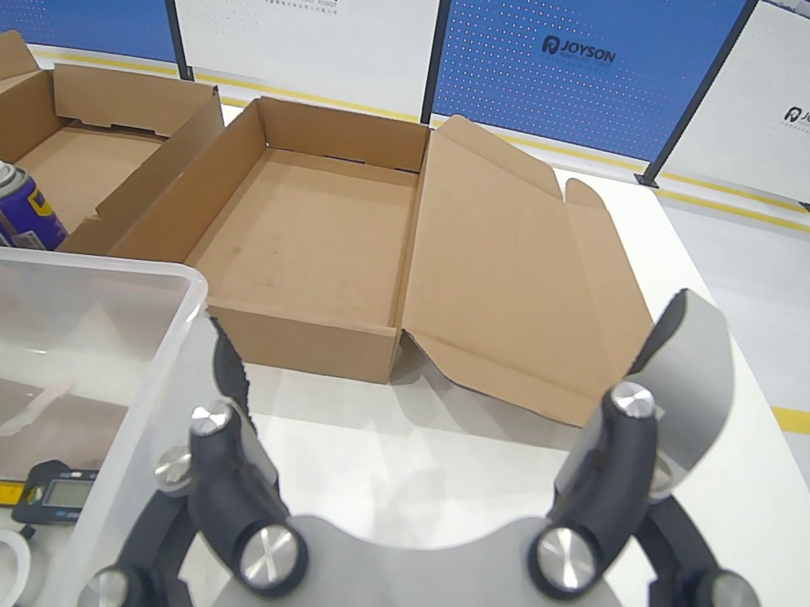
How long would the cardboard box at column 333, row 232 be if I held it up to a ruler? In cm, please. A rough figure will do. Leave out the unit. 48
